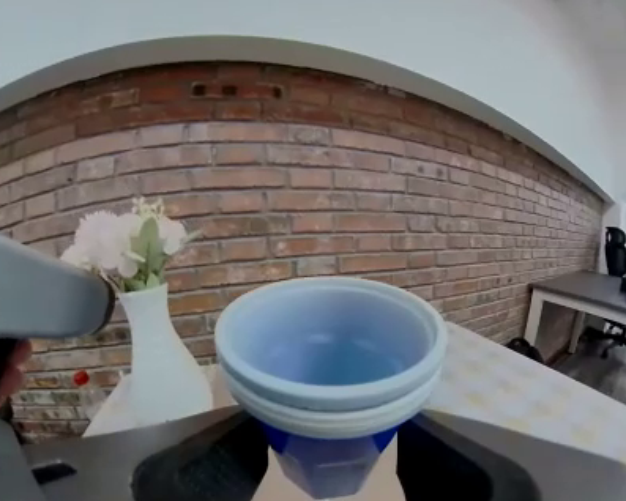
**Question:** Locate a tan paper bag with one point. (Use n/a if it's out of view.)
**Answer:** n/a

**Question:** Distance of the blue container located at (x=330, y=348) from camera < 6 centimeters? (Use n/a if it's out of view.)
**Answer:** nope

